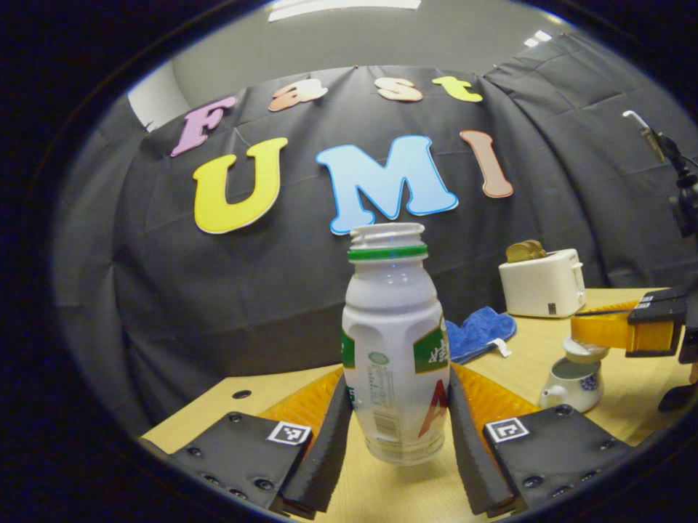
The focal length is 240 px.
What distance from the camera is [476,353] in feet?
1.124

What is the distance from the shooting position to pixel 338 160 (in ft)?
2.039

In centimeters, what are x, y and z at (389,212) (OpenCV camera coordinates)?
(10.2, -14.5, 58.3)

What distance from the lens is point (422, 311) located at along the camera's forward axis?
0.092m

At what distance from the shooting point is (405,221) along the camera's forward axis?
0.580m

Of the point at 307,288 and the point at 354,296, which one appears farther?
the point at 307,288

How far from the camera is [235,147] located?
25.96 inches

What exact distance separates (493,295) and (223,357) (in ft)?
2.632

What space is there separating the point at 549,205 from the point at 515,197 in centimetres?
16.0

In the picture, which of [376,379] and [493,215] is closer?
[376,379]

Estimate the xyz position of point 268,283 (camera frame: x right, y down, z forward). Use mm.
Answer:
(-210, 63, 577)

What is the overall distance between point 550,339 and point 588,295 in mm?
292

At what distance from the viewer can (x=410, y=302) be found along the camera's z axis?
91 mm

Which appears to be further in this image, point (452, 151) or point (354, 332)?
point (452, 151)

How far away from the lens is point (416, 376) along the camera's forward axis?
0.291 feet

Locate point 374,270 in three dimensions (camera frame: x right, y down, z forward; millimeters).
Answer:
(11, 4, 97)

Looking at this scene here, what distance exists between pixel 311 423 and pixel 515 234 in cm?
72.0

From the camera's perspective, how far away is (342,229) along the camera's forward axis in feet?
1.917

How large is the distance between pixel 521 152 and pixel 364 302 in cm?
94.8

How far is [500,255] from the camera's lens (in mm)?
551

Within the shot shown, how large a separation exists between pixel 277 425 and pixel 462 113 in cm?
103.0
